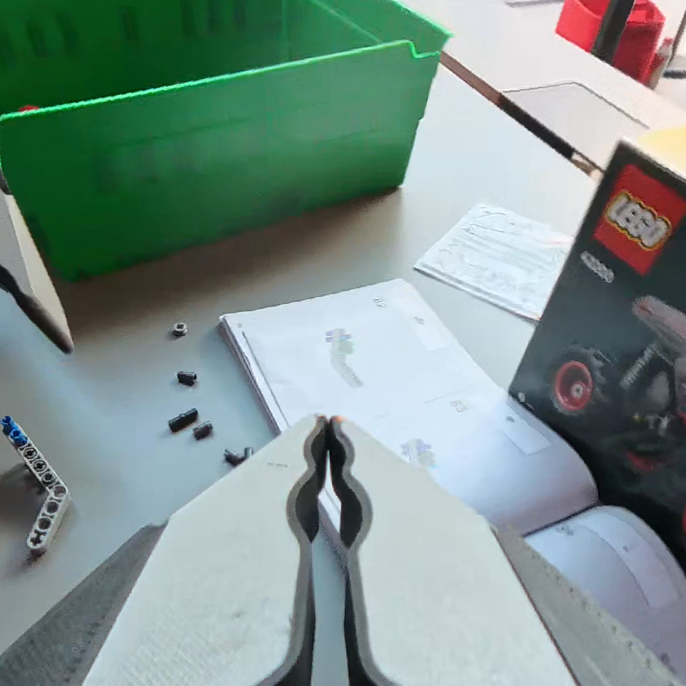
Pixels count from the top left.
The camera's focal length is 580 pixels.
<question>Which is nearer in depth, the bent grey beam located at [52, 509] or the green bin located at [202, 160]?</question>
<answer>bent grey beam</answer>
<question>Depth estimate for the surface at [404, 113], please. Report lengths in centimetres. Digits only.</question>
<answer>44.5</answer>
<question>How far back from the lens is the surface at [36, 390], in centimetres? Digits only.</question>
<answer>30.8</answer>
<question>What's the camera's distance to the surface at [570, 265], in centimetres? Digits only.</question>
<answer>26.4</answer>
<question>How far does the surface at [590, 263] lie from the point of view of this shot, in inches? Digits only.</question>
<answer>10.0</answer>
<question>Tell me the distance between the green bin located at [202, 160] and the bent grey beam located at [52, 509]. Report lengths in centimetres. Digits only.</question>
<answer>22.2</answer>
